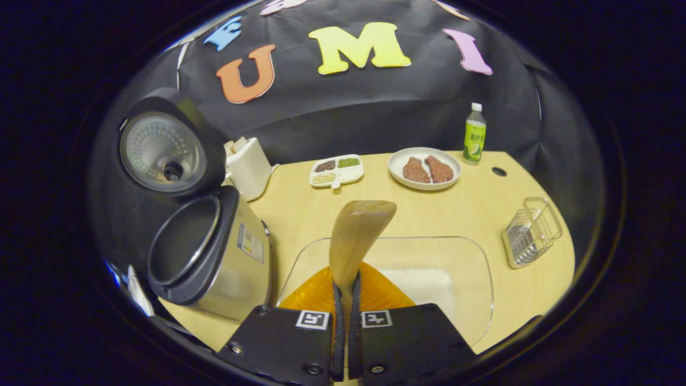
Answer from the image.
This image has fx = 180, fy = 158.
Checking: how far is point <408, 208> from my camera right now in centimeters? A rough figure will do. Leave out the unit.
34

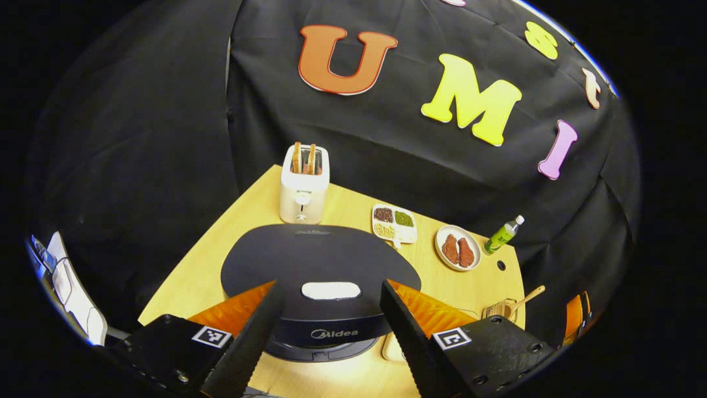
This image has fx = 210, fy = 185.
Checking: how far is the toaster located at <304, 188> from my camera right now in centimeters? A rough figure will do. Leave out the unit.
45

